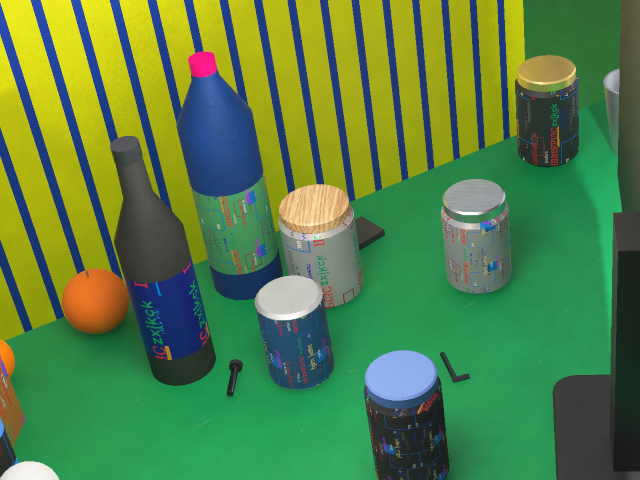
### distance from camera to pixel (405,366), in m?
1.13 m

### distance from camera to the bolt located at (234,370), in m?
1.34 m

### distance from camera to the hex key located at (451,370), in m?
1.30 m

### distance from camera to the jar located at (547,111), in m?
1.54 m

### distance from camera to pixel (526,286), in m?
1.41 m

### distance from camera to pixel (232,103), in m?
1.33 m

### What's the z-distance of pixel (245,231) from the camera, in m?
1.40 m

